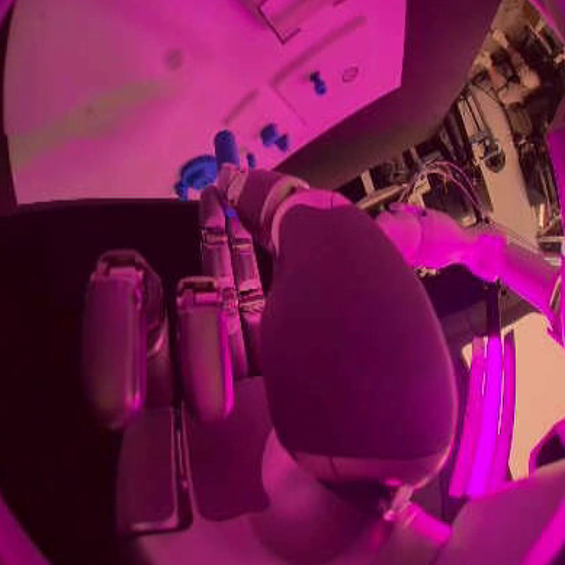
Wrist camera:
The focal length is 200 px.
What's the additional depth of the spot at pixel (x=432, y=132) compared with the spot at pixel (x=328, y=86)?
(1) 1.45m (2) 0.83m (3) 0.47m (4) 0.27m
4
Which of these two is further from the camera: the spot at pixel (x=127, y=211), the spot at pixel (x=222, y=61)?
(1) the spot at pixel (x=127, y=211) (2) the spot at pixel (x=222, y=61)
1
Which sits closer to the camera, the spot at pixel (x=299, y=44) or the spot at pixel (x=384, y=140), in this frame?
(1) the spot at pixel (x=384, y=140) (2) the spot at pixel (x=299, y=44)
2
Straight-line distance, the spot at pixel (x=328, y=86) to the spot at pixel (x=432, y=132)?
(1) 0.32m (2) 0.55m
2
Along the viewing direction, how far away is the spot at pixel (x=193, y=125)?
(1) 0.18m (2) 0.09m (3) 0.04m (4) 0.35m
1
Measure the spot at pixel (x=222, y=61) to the spot at pixel (x=384, y=140), straight line.
(1) 0.75m (2) 0.45m (3) 2.08m (4) 1.25m
2
